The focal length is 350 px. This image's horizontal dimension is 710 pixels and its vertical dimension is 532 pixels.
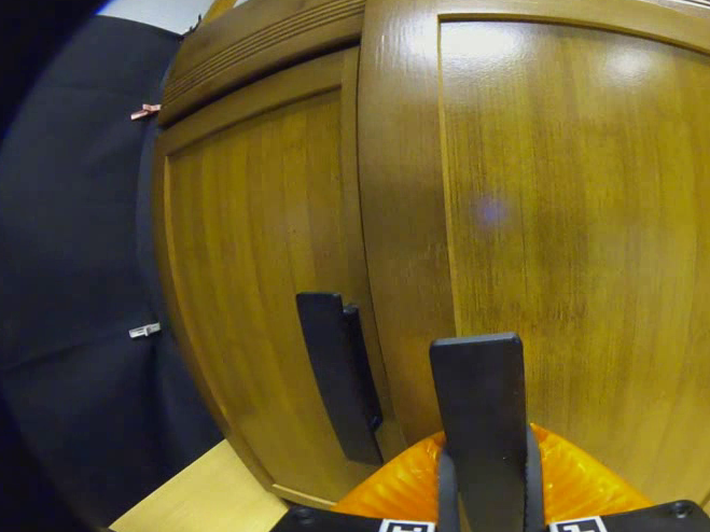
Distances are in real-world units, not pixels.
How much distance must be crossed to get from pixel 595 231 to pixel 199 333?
0.343 m

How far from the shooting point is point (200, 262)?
0.291 meters

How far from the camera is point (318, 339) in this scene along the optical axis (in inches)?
8.26

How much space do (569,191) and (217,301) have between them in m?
0.283

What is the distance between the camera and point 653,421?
0.136 meters

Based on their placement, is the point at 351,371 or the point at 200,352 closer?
the point at 351,371

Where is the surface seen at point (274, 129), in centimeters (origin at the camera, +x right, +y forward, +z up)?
(-6.6, 22.9, 10.6)

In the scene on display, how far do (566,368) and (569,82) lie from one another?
17.0 centimetres

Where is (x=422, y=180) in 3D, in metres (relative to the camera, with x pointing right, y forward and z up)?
(0.027, 0.140, 0.041)

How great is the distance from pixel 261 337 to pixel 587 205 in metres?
0.258

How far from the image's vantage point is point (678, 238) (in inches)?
4.56

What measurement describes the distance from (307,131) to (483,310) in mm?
169

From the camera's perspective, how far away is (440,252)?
14.1 cm

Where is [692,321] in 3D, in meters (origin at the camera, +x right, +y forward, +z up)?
(0.178, 0.119, -0.035)

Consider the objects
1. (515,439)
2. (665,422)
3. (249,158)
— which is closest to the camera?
(515,439)

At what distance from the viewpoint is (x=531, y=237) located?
0.143 metres

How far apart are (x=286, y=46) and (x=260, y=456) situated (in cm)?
46.6

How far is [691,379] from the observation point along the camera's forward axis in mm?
123

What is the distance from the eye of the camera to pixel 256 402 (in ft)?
1.038

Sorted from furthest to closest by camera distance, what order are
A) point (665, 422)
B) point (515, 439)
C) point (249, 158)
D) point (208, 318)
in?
point (208, 318) > point (249, 158) > point (665, 422) > point (515, 439)

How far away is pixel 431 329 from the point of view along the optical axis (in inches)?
5.83

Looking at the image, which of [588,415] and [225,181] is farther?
[225,181]

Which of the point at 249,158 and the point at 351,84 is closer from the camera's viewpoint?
the point at 351,84
